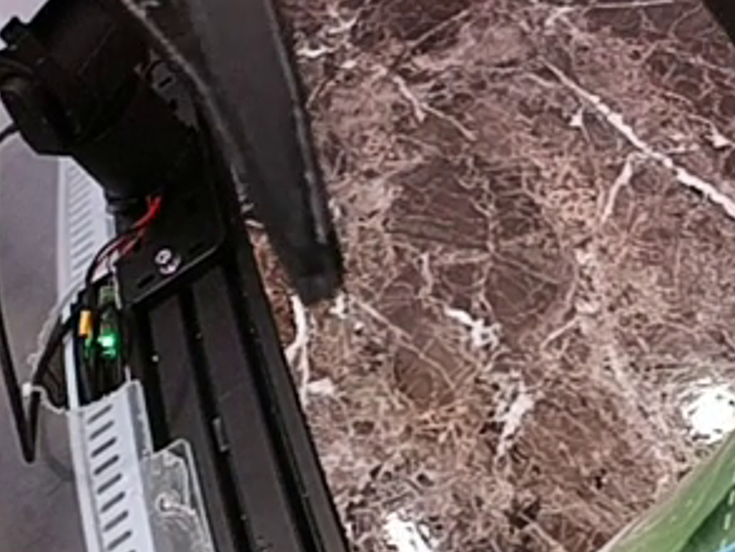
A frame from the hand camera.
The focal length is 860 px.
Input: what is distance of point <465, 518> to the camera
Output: 30.9 cm from the camera.
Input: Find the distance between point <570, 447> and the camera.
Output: 30.5 cm.
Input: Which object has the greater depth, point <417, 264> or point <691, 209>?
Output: My answer is point <417, 264>.
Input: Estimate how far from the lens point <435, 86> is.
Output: About 45.9 cm from the camera.
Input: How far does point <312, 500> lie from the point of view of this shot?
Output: Estimated at 34.5 cm.
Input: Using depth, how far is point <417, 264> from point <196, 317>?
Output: It's about 12.3 cm.
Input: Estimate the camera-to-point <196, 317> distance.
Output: Estimated at 43.9 cm.
